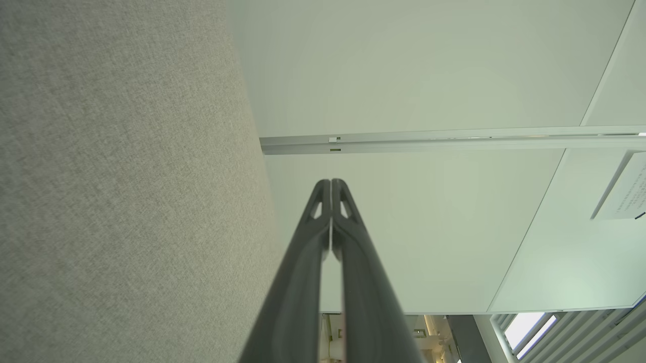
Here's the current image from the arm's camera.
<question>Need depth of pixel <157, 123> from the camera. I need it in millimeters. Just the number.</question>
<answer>189</answer>
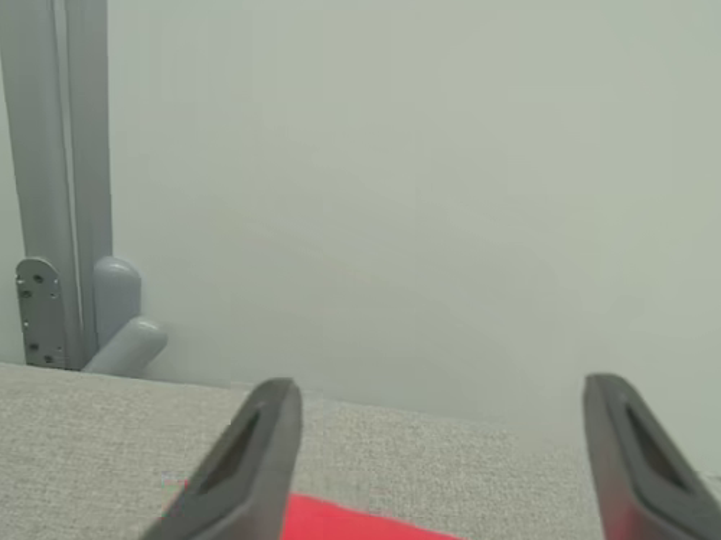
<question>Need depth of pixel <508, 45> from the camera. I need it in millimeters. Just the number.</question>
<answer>574</answer>
